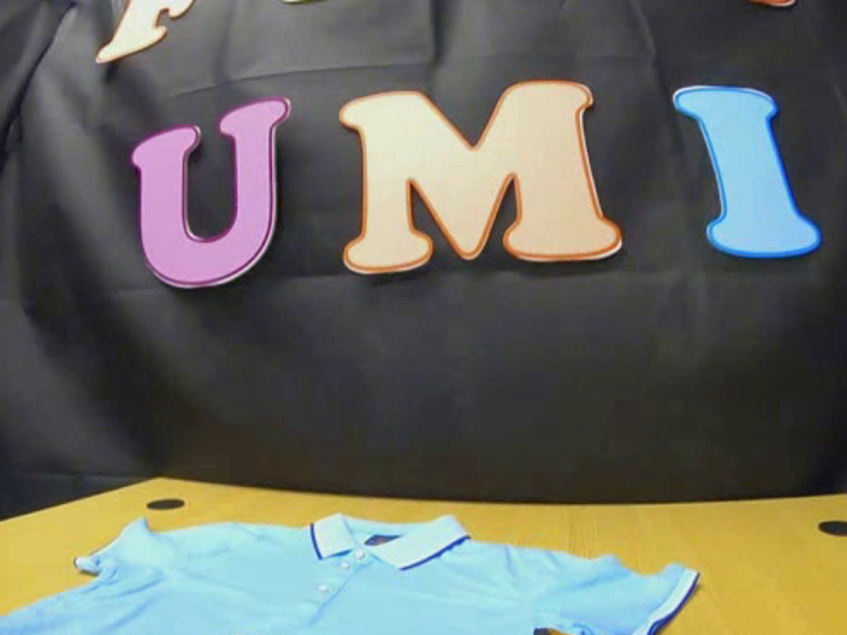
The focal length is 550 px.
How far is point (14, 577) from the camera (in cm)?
41.6
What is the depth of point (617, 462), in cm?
66.1
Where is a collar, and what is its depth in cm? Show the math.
Position in the image: (420, 542)
Edge pixels: (312, 540), (458, 542)
Size in the image = √((458 − 312)² + (542 − 540)²) = 146 px
True size ≈ 15.0 cm
Depth = focal length × true size ÷ size in the image = 550 × 15.0 ÷ 146 = 56.5 cm
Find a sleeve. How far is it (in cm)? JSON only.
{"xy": [605, 603], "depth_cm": 37.4}
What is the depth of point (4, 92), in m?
0.722
